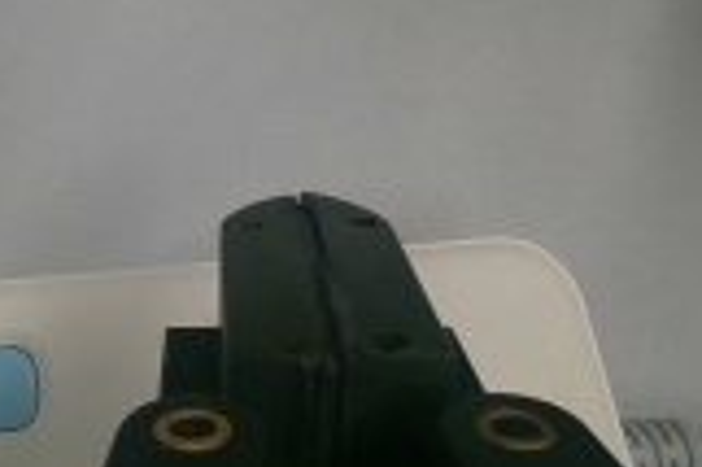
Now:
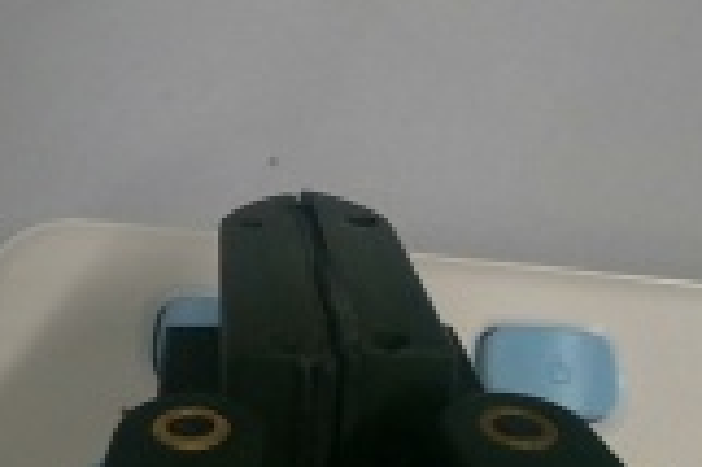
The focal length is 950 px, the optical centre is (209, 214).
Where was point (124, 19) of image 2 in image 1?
out of view
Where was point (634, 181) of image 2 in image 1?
[160, 170]
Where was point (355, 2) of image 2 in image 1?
out of view
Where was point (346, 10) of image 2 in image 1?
out of view
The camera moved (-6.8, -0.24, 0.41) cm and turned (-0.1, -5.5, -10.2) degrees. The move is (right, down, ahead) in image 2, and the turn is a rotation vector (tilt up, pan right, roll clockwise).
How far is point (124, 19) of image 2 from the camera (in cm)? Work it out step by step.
Same point in image 1: out of view, so can't triangulate
Depth ≈ 17.2 cm
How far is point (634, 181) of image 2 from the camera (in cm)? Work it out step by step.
Same point in image 1: (160, 170)
Lens distortion: small
Without the rotation = (160, 170) rotated by (0.1, 5.5, 10.2) degrees = (260, 168)
Parallax in x = 260 − 634 = -374 px
Pixels from centre = 260 − 209 = 51 px
Depth = (focal length × move right − pixels from centre × move ahead) / parallax = (950 × (-6.8) − 51 × 0.41) / (-374) = (-6460 − 20.91) / (-374) = -6480.91 / (-374) = 17.3 cm
